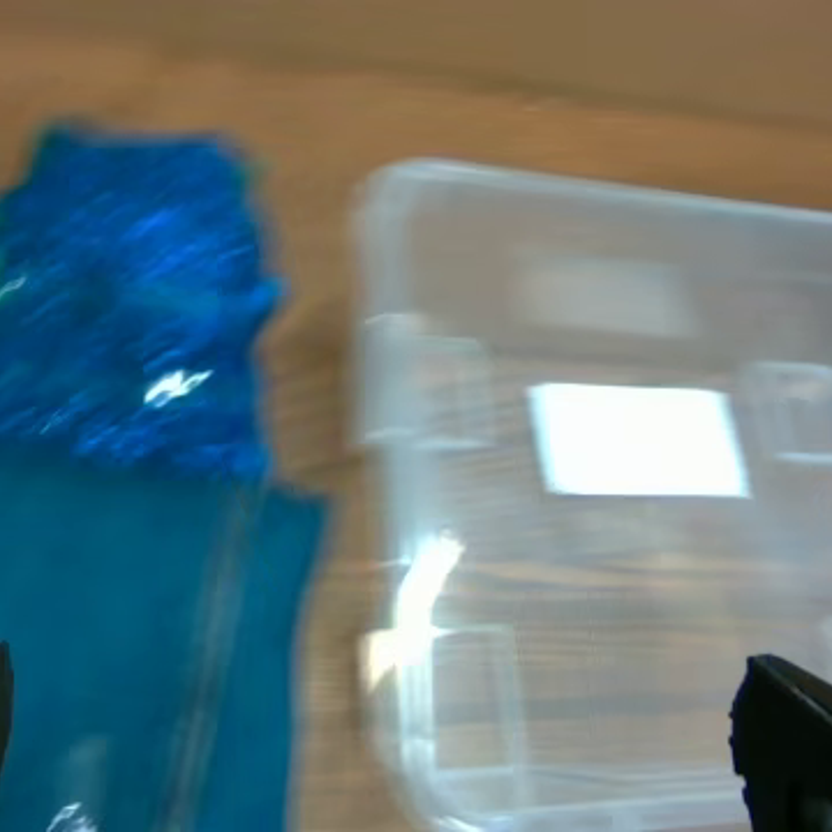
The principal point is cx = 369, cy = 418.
- How would the fingertips need to move, in centimeters along the camera axes x forward, y right, z up, to reach the white label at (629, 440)? Give x, y, z.
= (36.4, 15.8, 2.1)
